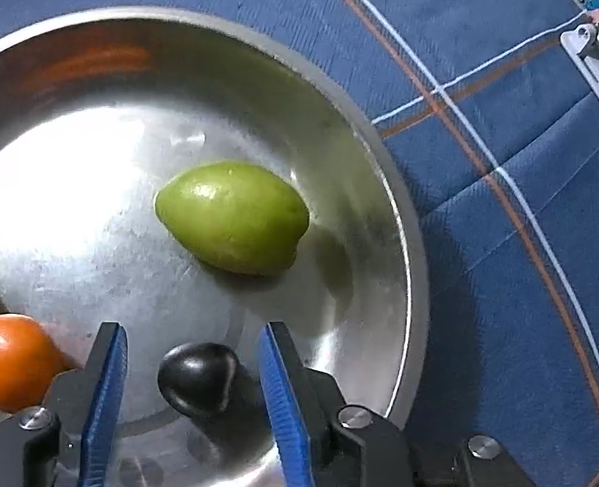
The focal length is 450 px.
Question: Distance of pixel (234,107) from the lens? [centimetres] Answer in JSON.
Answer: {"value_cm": 18.0}

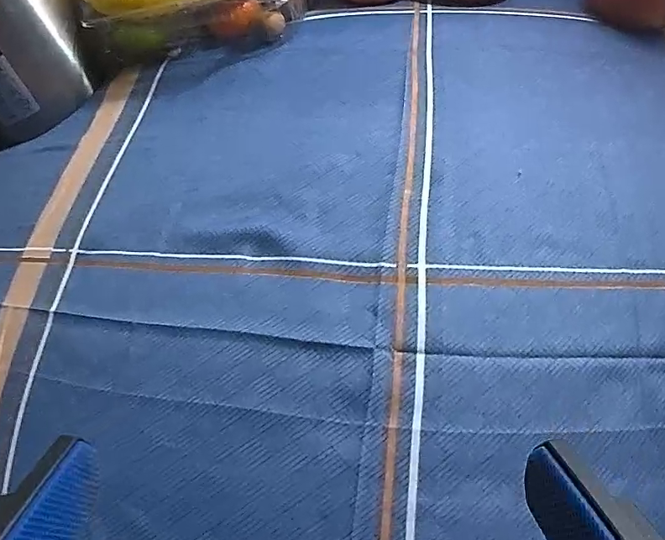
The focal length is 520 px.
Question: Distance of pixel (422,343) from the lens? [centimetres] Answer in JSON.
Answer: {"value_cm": 22.4}

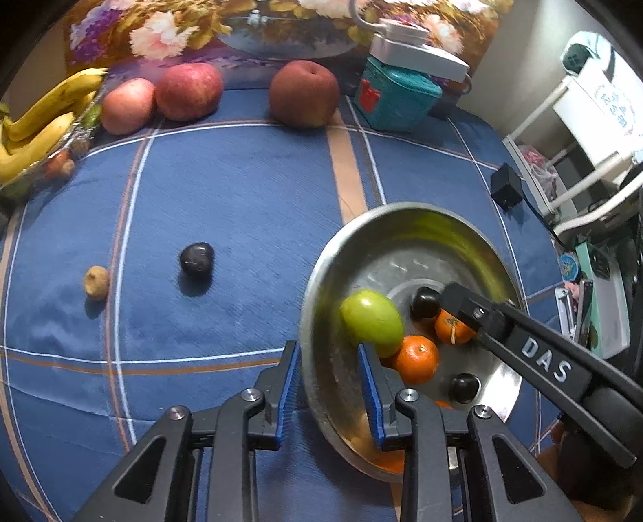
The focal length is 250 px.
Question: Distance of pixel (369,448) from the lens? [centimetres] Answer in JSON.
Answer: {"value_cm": 13.4}

